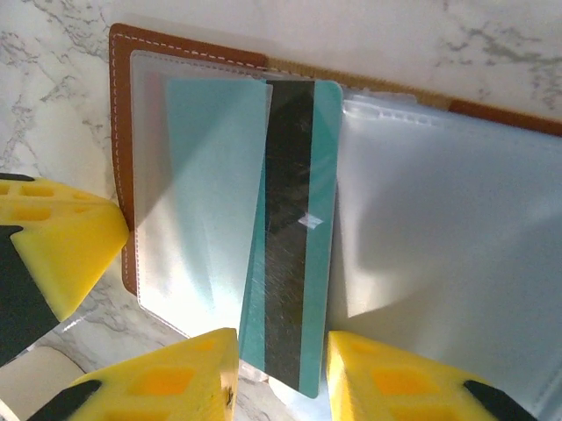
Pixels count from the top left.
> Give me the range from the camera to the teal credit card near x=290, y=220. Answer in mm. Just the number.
86
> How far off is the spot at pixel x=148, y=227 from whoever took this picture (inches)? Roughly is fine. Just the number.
5
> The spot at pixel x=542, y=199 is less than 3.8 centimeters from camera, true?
No
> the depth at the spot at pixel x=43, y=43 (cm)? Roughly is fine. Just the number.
13
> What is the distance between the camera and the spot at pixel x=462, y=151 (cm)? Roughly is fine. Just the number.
7
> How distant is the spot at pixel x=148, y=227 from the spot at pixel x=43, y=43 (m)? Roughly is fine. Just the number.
0.08
